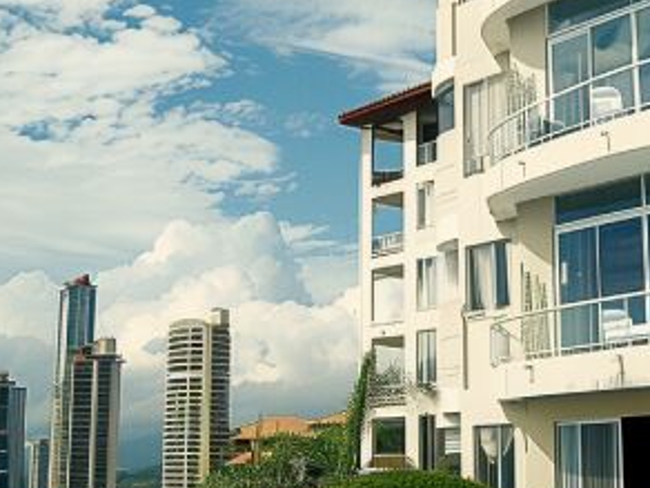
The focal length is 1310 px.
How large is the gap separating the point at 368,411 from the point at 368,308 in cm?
610

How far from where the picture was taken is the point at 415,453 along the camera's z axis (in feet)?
117

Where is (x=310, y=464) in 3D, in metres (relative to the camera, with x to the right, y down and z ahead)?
(-0.26, 5.01, 30.58)

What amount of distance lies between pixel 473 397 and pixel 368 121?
77.4 ft

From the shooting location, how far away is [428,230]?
38.2m

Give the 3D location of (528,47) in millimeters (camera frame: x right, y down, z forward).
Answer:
(3331, -3169, 20928)

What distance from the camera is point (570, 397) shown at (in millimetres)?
18968

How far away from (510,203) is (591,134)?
257 centimetres

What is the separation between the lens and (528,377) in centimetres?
1872

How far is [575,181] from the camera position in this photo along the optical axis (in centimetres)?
1897

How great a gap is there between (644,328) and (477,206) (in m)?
6.36

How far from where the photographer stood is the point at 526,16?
21.0 metres

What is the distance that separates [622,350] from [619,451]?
5.86ft

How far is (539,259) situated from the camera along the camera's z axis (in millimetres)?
20146

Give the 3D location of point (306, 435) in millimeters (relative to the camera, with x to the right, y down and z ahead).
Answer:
(-385, 4623, 32432)

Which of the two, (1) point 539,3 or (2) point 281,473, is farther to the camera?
(2) point 281,473

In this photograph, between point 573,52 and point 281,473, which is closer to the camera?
point 573,52

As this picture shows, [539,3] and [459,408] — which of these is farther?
[459,408]

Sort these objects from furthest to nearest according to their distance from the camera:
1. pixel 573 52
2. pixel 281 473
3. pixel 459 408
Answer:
pixel 281 473, pixel 459 408, pixel 573 52

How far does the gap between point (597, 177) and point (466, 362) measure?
238 inches

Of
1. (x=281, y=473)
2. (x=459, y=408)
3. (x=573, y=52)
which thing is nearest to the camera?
(x=573, y=52)

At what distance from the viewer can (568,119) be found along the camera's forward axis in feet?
62.6

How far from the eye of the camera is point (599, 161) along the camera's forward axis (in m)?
17.9
